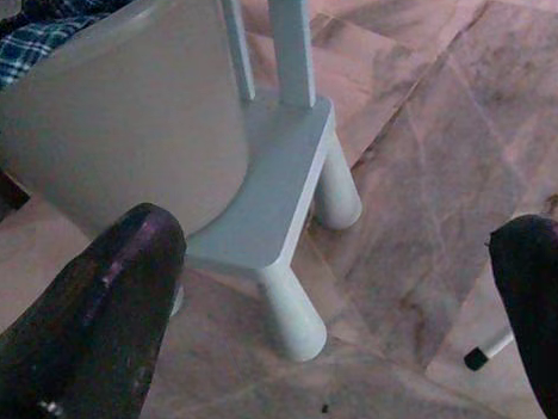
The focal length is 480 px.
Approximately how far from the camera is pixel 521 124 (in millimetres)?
938

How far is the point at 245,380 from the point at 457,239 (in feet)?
1.425

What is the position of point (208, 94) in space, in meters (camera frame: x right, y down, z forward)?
(-0.067, -0.109, 0.462)

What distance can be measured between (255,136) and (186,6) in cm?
30.9

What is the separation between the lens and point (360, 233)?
0.877m

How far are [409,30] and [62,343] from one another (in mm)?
1218

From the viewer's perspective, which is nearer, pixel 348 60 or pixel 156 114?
pixel 156 114

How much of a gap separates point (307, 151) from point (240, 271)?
0.187 meters

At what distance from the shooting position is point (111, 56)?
343mm

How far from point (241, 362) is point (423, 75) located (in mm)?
716

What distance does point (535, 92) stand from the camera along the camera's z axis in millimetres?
974

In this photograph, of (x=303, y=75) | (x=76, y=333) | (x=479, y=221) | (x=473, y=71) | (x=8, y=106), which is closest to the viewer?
(x=76, y=333)

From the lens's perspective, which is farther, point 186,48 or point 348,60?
point 348,60

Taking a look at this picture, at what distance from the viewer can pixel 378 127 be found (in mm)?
997

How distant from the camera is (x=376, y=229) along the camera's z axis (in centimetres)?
87.5

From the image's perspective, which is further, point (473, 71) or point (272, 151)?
point (473, 71)

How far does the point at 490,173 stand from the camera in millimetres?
892

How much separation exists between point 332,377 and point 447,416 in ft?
0.586

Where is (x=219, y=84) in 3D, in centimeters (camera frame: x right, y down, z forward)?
(-5.8, -12.3, 47.7)

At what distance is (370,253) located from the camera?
0.854 m

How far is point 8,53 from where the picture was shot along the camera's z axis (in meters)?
0.313

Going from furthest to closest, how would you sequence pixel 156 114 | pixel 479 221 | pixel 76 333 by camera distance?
pixel 479 221, pixel 156 114, pixel 76 333

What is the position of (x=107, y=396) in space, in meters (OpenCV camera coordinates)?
(-0.024, 0.026, 0.069)
